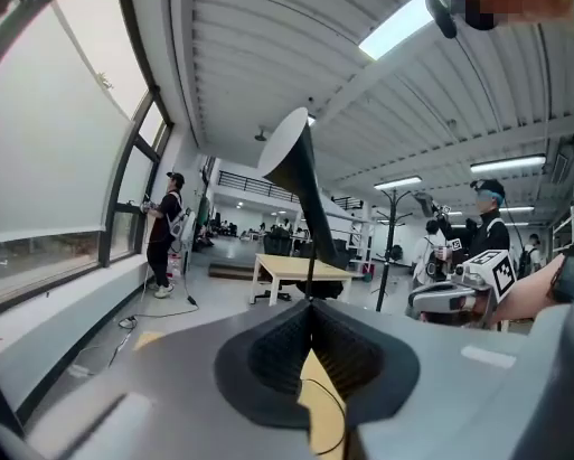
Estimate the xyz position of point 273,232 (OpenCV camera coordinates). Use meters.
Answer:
(-0.222, 0.038, 2.788)

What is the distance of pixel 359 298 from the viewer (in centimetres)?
317.3

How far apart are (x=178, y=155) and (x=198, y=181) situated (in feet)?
1.911

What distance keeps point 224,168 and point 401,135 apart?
4801 mm

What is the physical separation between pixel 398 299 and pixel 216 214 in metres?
5.508

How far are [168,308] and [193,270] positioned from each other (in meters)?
1.662

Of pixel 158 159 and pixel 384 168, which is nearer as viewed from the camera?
pixel 158 159

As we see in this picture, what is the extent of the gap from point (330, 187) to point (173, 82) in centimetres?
425.6

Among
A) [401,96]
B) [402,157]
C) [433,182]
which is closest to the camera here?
[401,96]

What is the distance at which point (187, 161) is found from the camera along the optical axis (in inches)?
121.18

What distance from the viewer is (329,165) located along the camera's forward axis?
12.415 feet

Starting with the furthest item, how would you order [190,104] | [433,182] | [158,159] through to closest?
[433,182], [158,159], [190,104]

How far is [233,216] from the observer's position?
213.28 inches

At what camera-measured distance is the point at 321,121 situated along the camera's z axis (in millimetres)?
2049

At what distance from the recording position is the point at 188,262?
3.031 metres

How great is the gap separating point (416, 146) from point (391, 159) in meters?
0.694

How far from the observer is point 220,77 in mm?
1652

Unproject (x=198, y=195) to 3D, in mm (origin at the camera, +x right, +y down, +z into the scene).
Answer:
(-1621, -609, 2909)

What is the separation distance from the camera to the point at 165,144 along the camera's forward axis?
235.6 centimetres

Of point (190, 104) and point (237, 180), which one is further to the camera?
point (237, 180)

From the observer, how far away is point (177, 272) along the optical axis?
7.882 ft

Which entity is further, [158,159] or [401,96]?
[158,159]

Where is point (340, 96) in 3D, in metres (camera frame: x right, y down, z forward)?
(0.609, -1.593, 1.603)
